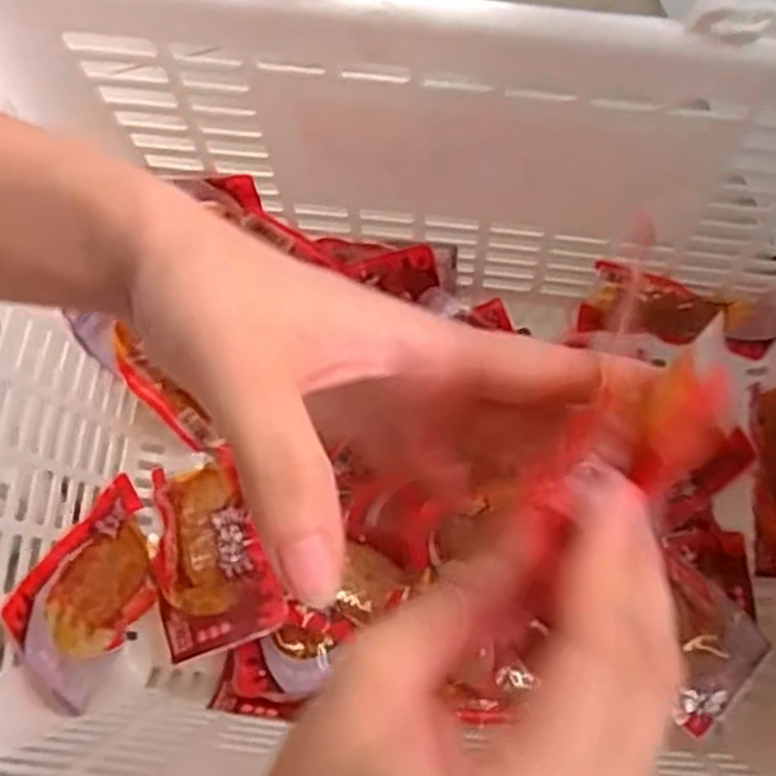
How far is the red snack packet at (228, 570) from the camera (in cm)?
43.3
